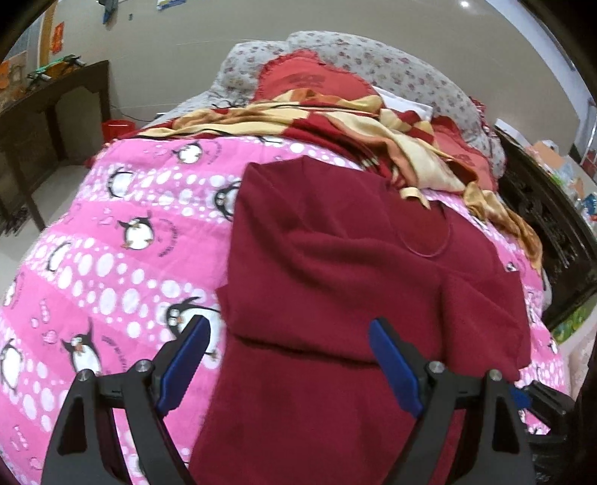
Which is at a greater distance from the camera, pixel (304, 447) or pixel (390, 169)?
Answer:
pixel (390, 169)
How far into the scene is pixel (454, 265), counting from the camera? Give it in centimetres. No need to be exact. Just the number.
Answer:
24
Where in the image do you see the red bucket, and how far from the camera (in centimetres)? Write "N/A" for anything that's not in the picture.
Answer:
(117, 128), 96 cm
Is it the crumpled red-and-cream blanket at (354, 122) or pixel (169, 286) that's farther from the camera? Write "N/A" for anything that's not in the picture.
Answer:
crumpled red-and-cream blanket at (354, 122)
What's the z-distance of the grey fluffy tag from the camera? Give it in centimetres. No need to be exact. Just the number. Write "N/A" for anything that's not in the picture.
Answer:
N/A
